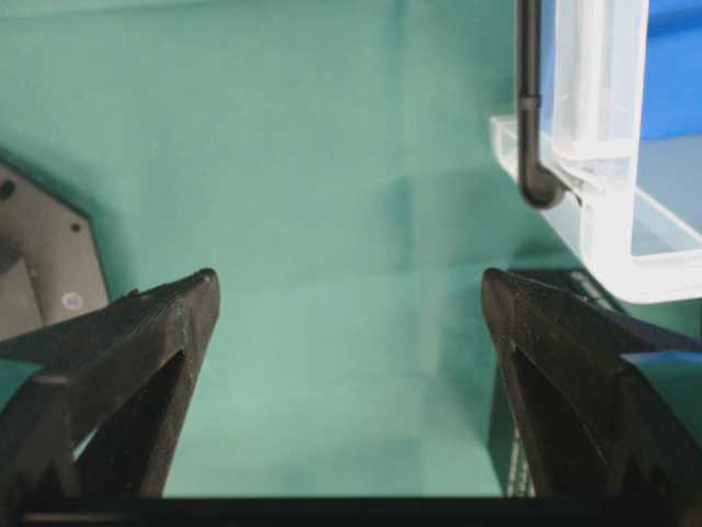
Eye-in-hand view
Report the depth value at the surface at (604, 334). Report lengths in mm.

113 mm.

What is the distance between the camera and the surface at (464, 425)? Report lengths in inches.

19.0 in.

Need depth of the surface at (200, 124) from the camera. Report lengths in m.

0.386 m.

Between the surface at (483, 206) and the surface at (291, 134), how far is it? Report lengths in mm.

122 mm.

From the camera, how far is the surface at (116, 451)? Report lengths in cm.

12.9 cm.

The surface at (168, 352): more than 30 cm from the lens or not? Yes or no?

No.

